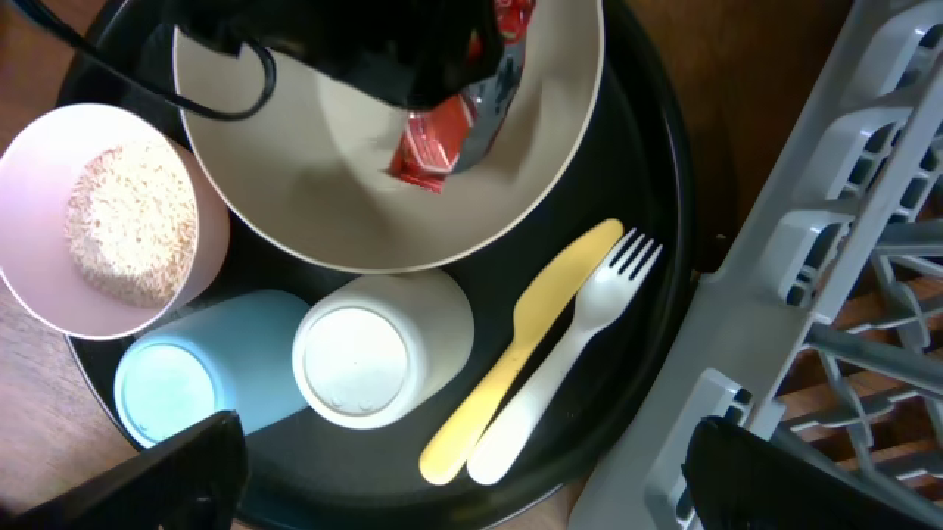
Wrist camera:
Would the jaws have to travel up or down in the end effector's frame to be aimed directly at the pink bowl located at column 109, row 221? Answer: down
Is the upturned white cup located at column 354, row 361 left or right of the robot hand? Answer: left
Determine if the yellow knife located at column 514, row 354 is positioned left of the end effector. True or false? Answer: false
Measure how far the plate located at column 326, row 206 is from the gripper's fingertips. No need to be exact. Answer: about 20 centimeters
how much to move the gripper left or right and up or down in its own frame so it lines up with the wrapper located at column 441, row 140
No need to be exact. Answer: left: 1 centimeter and up: 3 centimeters
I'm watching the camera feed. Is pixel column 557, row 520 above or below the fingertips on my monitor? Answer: below
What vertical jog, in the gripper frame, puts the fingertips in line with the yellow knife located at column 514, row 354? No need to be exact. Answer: down: 8 centimeters
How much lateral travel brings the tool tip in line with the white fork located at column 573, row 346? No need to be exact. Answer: right: 6 centimeters
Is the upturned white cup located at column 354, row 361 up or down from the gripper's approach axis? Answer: down
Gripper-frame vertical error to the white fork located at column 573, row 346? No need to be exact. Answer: down: 7 centimeters
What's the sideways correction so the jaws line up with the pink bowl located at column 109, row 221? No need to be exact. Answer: left: 21 centimeters
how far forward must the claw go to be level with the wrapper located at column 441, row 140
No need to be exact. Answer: about 14 centimeters
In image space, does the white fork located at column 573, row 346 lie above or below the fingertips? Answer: above
